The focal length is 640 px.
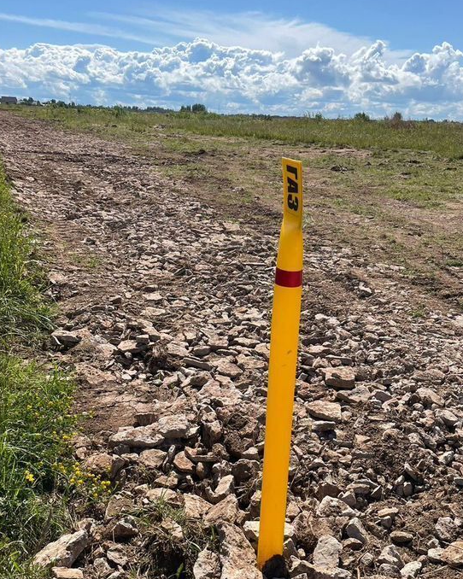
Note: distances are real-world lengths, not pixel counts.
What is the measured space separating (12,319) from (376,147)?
53.1 feet

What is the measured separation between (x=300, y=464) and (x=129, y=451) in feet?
3.04

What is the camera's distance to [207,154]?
56.1 feet

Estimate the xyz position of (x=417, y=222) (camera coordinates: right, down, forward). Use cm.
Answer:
(280, -101, 947)

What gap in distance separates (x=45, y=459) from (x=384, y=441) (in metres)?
1.87

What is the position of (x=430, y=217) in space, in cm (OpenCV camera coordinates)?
(315, -114, 994)

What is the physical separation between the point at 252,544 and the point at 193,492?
0.55 meters

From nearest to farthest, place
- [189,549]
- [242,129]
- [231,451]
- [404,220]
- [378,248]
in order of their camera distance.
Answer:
[189,549] → [231,451] → [378,248] → [404,220] → [242,129]

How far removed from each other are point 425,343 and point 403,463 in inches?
68.5

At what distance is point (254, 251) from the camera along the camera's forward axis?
7487 mm

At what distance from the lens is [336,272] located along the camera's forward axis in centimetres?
680

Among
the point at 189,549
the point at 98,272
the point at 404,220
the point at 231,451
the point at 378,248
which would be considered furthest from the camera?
the point at 404,220

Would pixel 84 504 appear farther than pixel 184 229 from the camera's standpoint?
No

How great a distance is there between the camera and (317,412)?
3.94 meters

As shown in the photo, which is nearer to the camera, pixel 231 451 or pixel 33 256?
pixel 231 451

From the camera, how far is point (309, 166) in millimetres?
15939

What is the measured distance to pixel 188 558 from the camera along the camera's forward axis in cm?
271

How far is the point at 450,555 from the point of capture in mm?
2843

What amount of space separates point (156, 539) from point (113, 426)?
1.02m

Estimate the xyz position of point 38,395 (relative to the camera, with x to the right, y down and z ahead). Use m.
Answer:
(-1.11, 0.61, 3.74)

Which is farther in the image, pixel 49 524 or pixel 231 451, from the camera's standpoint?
pixel 231 451

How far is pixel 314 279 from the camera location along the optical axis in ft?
21.6

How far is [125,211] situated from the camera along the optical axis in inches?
383
